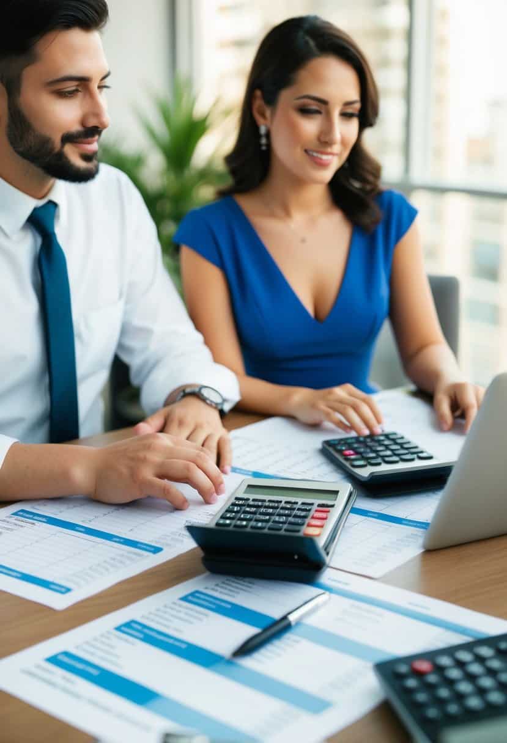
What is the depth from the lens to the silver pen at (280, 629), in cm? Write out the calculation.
Edges: (231, 658), (329, 595)
Physical size parallel to the image plane ≈ 10.9 cm
Size in the image = √((329 − 231)² + (658 − 595)²) = 117 px
Focal length ≈ 840 px
Depth = focal length × physical size ÷ size in the image = 840 × 10.9 ÷ 117 = 78.3 cm
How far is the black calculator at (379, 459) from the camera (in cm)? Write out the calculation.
Edges: (321, 447), (454, 464)
Physical size parallel to the image plane ≈ 18.9 cm
Size in the image = √((454 − 321)² + (464 − 447)²) = 134 px
Depth = focal length × physical size ÷ size in the image = 840 × 18.9 ÷ 134 = 118.5 cm
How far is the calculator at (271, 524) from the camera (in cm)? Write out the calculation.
Edges: (187, 525), (338, 539)
Physical size parallel to the image plane ≈ 16.3 cm
Size in the image = √((338 − 187)² + (539 − 525)²) = 152 px
Depth = focal length × physical size ÷ size in the image = 840 × 16.3 ÷ 152 = 90.1 cm
